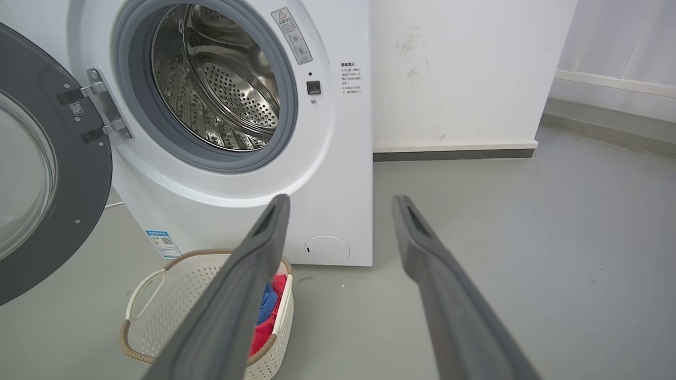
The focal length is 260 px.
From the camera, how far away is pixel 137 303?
493 millimetres

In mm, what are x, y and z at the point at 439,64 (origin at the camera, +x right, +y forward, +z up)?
(375, 925, 446)

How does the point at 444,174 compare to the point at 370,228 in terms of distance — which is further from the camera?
the point at 444,174

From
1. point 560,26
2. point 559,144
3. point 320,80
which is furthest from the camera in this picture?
point 559,144

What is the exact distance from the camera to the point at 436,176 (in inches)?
41.22

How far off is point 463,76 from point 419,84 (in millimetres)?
157

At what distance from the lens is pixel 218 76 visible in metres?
0.83

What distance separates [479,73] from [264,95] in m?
0.77

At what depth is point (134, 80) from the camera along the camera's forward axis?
48.3 cm

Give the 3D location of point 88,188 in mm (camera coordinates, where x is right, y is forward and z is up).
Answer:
(-469, 480, -2)

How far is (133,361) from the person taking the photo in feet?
1.83

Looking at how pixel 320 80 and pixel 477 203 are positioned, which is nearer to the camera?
pixel 320 80

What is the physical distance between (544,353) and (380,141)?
2.761 feet

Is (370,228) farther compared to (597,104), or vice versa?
(597,104)

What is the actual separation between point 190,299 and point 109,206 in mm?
764

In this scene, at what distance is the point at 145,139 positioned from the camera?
1.779 feet

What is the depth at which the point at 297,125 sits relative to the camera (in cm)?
48.8

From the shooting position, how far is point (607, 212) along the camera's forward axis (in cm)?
78.7

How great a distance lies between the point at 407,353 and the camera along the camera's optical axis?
0.53m

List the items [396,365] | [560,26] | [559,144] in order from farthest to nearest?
1. [559,144]
2. [560,26]
3. [396,365]

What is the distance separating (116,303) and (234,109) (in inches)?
26.25

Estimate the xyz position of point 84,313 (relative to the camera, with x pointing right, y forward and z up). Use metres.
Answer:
(-0.678, 0.671, -0.341)

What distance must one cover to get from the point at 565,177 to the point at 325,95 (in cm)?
103.6
